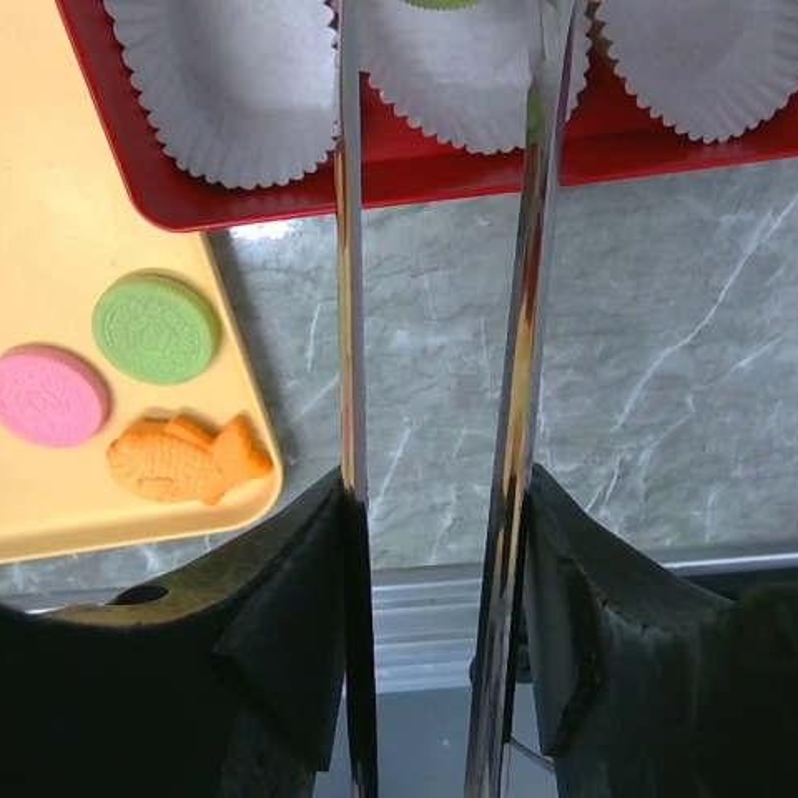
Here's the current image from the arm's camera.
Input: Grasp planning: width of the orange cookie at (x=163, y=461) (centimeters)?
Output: 3.4 cm.
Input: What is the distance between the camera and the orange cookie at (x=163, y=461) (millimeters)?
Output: 267 mm.
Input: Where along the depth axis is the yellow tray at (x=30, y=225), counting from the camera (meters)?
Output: 0.228 m.
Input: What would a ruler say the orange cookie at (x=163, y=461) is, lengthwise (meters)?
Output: 0.063 m.
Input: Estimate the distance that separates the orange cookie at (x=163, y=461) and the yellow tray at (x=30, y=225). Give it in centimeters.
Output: 10.0 cm.
